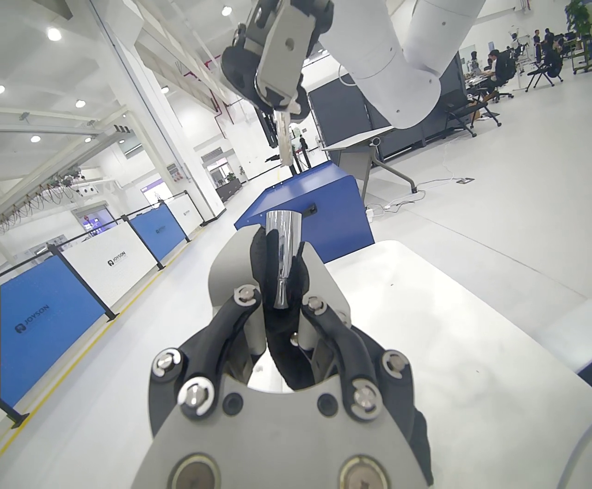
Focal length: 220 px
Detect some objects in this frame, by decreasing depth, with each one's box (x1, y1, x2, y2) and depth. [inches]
white barrier panel: [166, 194, 204, 236], 227.7 in
blue barrier panel: [130, 205, 185, 260], 186.0 in
black office chair: [438, 89, 501, 138], 136.0 in
white barrier panel: [63, 223, 156, 307], 135.5 in
white folding table: [322, 126, 417, 202], 101.9 in
blue metal box: [234, 161, 374, 263], 27.4 in

